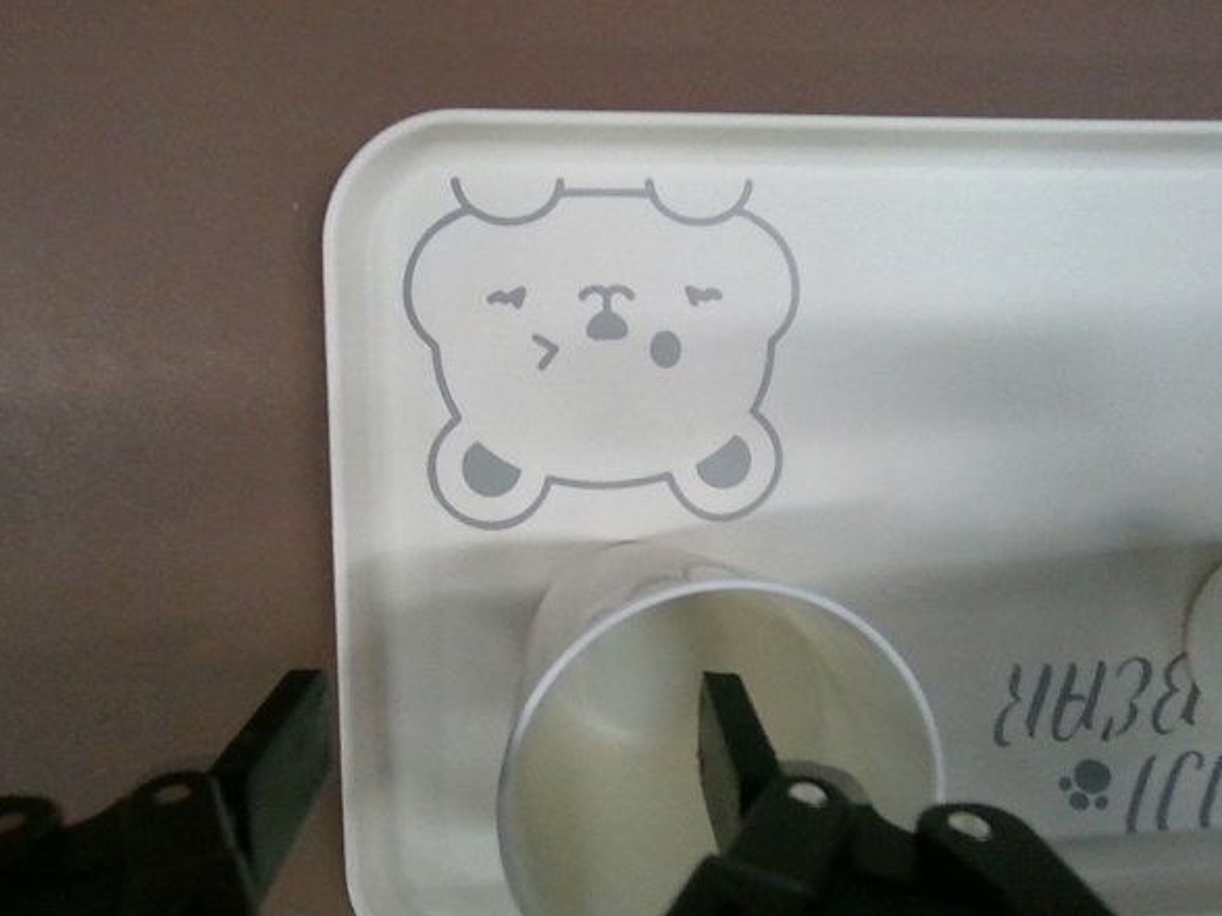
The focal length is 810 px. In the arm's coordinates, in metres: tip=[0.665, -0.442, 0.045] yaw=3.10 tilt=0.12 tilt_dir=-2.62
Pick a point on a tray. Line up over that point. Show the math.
Tray: pixel (1056, 440)
Spot straight below the gripper: (511, 730)
Gap right in the picture: about 0.156 m
Gap up in the picture: about 0.054 m
Picture right, in the arm's axes = (cos(yaw), sin(yaw)) = (cos(3.10), sin(3.10)) = (-0.999, 0.042)
Picture up, in the arm's axes = (-sin(yaw), cos(yaw)) = (-0.042, -0.999)
Move = gap right * picture right + gap up * picture up = 0.156 * (-0.999, 0.042) + 0.054 * (-0.042, -0.999) = (-0.158, -0.047) m
Goal = tip + move = (0.665, -0.442) + (-0.158, -0.047) = (0.507, -0.489) m
Distance to move = sqrt((-0.158)^2 + (-0.047)^2) = 0.165 m
Lined up before moving (within 0.02 m)? 0.165 >= 0.02, so no
